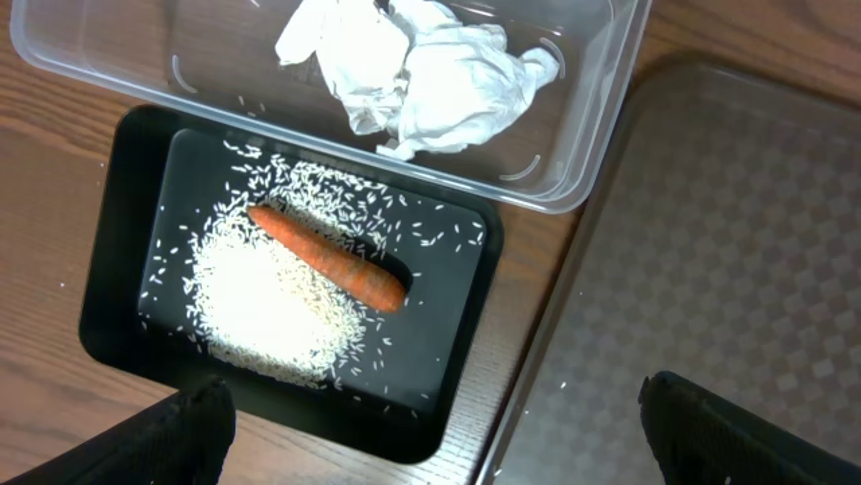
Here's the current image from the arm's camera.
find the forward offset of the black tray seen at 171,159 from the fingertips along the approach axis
25.6 cm.

